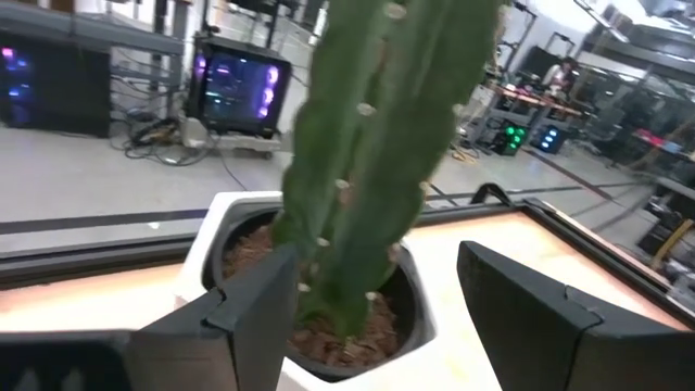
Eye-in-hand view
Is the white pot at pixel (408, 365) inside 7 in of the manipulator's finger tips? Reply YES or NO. YES
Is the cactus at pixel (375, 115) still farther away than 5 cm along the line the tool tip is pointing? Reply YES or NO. NO
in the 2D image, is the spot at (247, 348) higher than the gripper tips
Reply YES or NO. NO
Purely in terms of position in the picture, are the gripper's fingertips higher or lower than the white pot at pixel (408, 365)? higher
